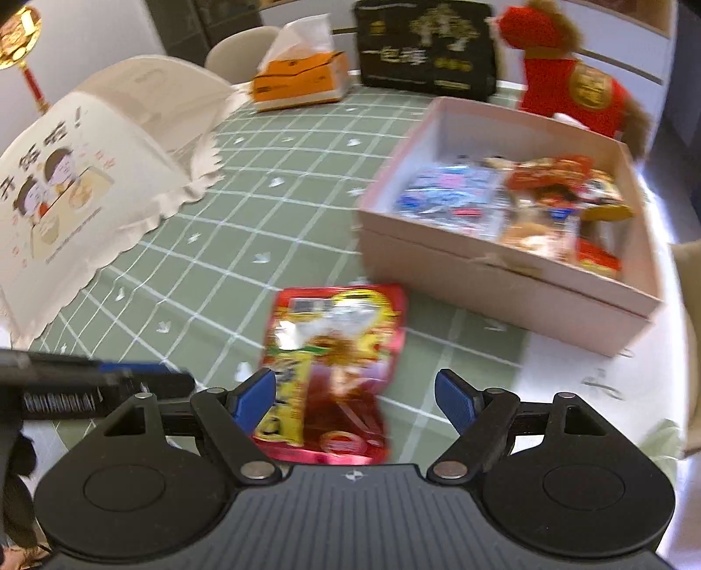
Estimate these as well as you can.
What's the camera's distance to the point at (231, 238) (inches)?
12.0
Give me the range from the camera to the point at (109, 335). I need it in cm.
26.3
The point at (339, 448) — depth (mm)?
168
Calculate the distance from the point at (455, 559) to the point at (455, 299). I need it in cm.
18.8
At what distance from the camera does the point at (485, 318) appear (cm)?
20.9
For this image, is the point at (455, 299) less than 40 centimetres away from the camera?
Yes
